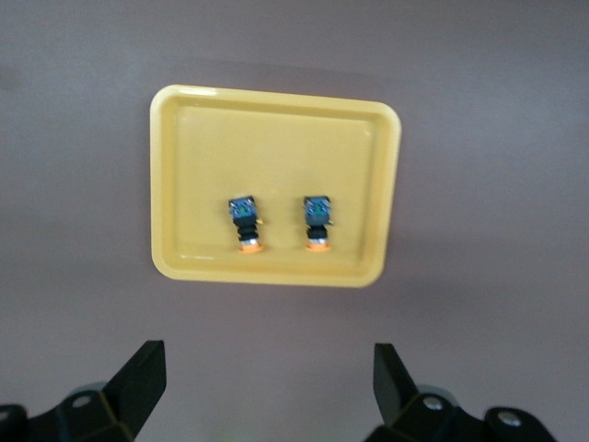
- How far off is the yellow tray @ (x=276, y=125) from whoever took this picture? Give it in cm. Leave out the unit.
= 49.8
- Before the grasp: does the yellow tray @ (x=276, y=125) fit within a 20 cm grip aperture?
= nope
